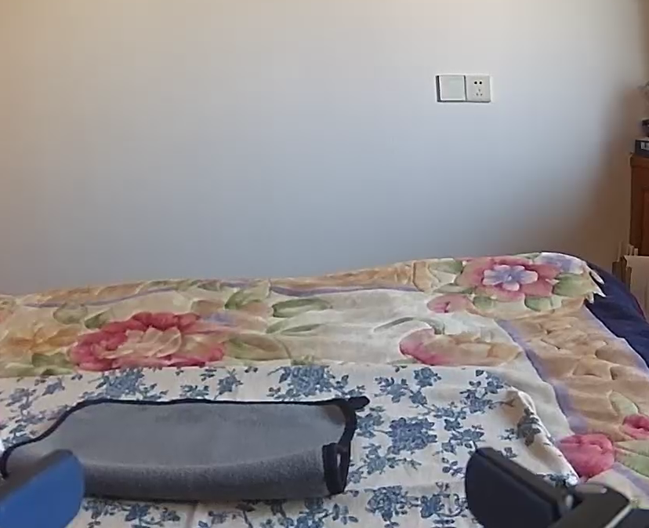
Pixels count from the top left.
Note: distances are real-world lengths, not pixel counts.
The spot at pixel x=510, y=35 and the spot at pixel x=380, y=403 sit about 1.5 m from each other.
The front-to-back separation from the spot at pixel x=162, y=416 back to the spot at pixel x=510, y=35 is 1.2 m.
Looking through the camera, the spot at pixel x=341, y=44 is about 1.7 m away.
The z-distance from the camera to the spot at pixel x=57, y=107 is 1.8 m.
Looking through the camera, the spot at pixel x=400, y=20 is about 1.7 m away.
The estimated depth of the spot at pixel x=380, y=403 from the camera is 0.6 m.
The spot at pixel x=480, y=434 and the spot at pixel x=400, y=20 are 1.5 m apart.
